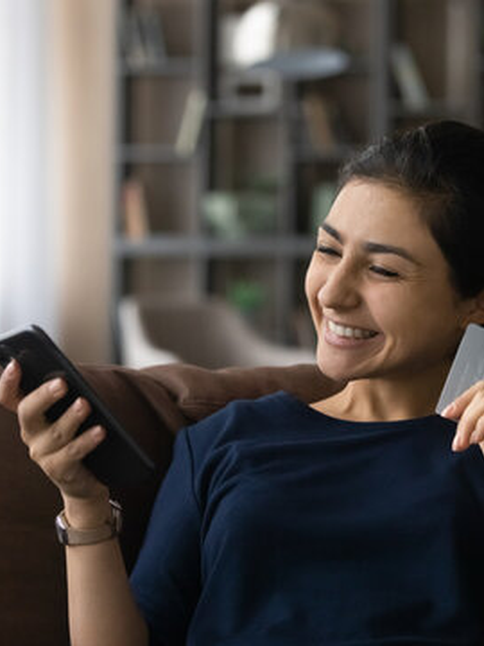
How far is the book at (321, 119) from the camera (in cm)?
588.1
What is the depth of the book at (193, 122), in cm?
596.1
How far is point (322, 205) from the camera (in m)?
5.930
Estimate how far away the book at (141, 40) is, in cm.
598.8
